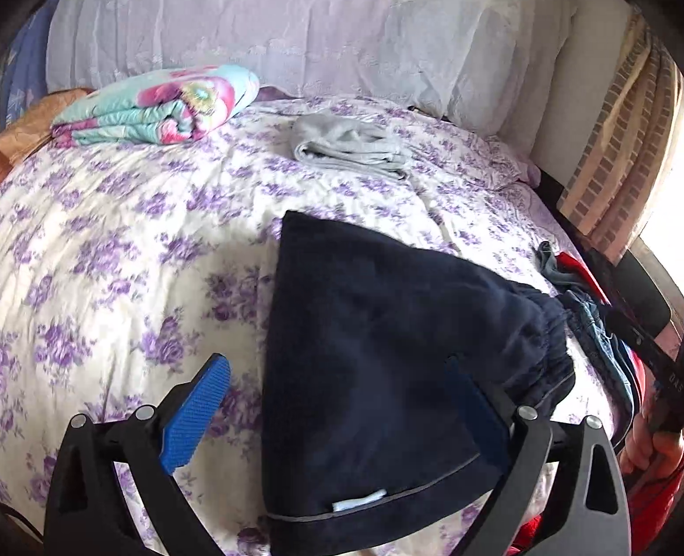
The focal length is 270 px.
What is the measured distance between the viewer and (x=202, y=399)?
0.267 ft

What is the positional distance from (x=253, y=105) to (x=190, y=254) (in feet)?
2.052

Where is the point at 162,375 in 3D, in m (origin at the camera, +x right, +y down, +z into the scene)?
(-0.117, 0.063, 0.140)

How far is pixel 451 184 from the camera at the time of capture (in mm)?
623

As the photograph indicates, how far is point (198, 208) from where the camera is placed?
0.269 m

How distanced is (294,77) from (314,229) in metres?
0.729

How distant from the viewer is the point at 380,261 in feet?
0.628

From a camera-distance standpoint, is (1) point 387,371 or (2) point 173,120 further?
(2) point 173,120

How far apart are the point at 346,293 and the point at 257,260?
108 mm

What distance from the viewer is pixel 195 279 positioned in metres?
0.204

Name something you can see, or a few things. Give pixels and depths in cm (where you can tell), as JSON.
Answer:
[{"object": "rolled floral blanket", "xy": [159, 108], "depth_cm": 32.2}, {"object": "lace-covered headboard", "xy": [295, 38]}, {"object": "curtain", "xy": [620, 139]}, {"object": "folded grey garment", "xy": [348, 144], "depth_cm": 45.9}, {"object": "flowered bedspread", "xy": [119, 258], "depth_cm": 17.1}]

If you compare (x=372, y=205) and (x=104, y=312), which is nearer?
(x=104, y=312)

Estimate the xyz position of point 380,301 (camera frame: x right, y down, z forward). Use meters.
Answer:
(0.025, 0.015, 0.175)

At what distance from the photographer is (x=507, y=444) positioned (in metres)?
0.056

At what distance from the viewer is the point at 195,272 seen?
20.9cm

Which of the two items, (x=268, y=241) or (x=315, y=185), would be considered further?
(x=315, y=185)

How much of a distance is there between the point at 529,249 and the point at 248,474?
24.42 inches

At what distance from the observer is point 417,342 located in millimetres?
165
